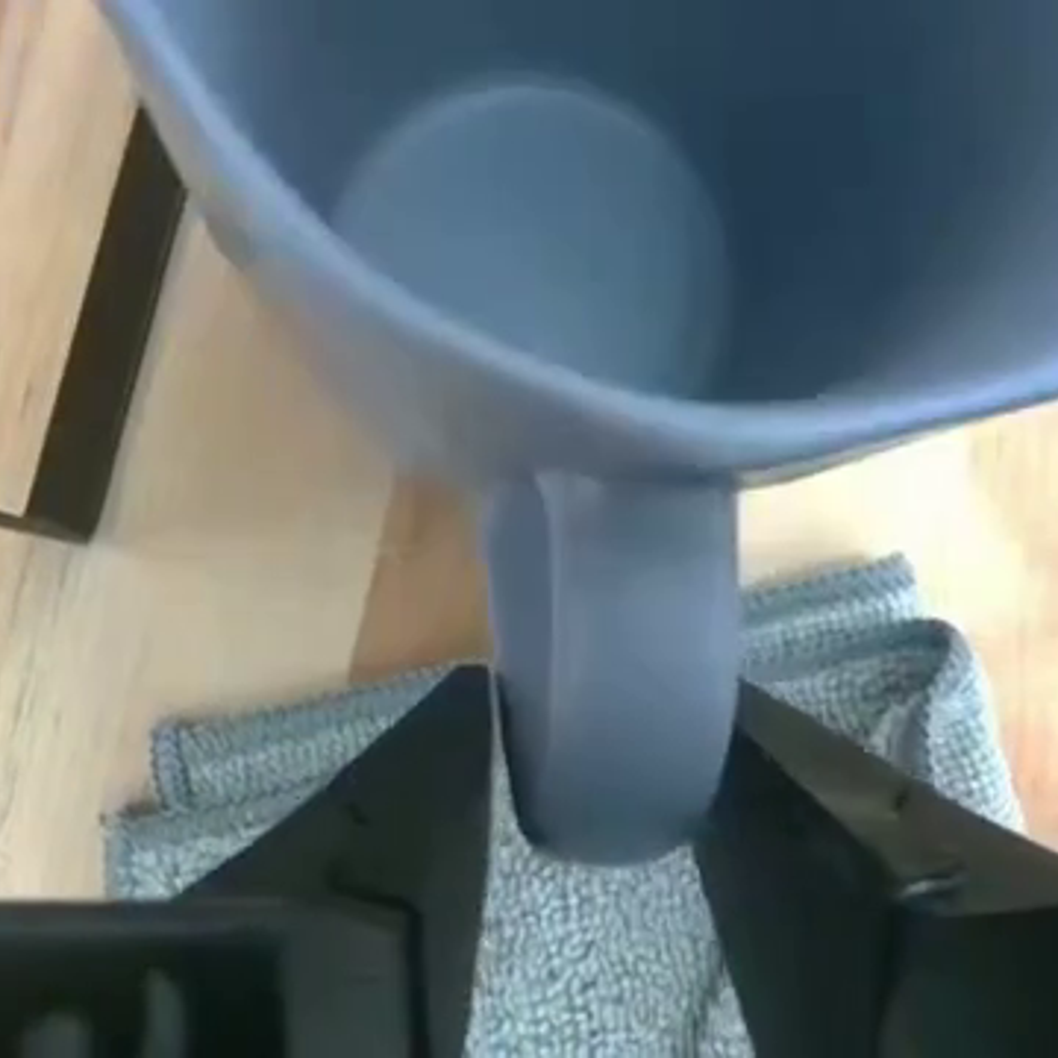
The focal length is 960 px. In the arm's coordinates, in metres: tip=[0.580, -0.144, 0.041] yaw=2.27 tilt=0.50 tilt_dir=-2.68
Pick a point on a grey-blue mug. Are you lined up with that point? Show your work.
Grey-blue mug: pixel (680, 245)
Spot straight below the gripper: (584, 695)
Offset right in the picture ≈ 0.027 m
Offset up in the picture ≈ 0.073 m
Picture right, in the arm's axes = (cos(yaw), sin(yaw)) = (cos(2.27), sin(2.27)) = (-0.644, 0.765)
Picture up, in the arm's axes = (-sin(yaw), cos(yaw)) = (-0.765, -0.644)
Move = offset right × picture right + offset up × picture up = 0.027 × (-0.644, 0.765) + 0.073 × (-0.765, -0.644) = (-0.073, -0.026) m
Goal = tip + move = (0.580, -0.144) + (-0.073, -0.026) = (0.507, -0.170) m
Distance to move = √((-0.073)² + (-0.026)²) = 0.077 m
Lined up (within 0.02 m)? 0.077 ≥ 0.02, so no
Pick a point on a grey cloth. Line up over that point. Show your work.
Grey cloth: pixel (601, 983)
Spot straight below the gripper: (584, 695)
Offset right in the picture ≈ 0.010 m
Offset up in the picture ≈ -0.045 m
Picture right, in the arm's axes = (cos(yaw), sin(yaw)) = (cos(2.27), sin(2.27)) = (-0.644, 0.765)
Picture up, in the arm's axes = (-sin(yaw), cos(yaw)) = (-0.765, -0.644)
Move = offset right × picture right + offset up × picture up = 0.010 × (-0.644, 0.765) + (-0.045) × (-0.765, -0.644) = (0.028, 0.037) m
Goal = tip + move = (0.580, -0.144) + (0.028, 0.037) = (0.608, -0.107) m
Distance to move = √(0.028² + 0.037²) = 0.046 m
Already lined up (within 0.02 m)? 0.046 ≥ 0.02, so no
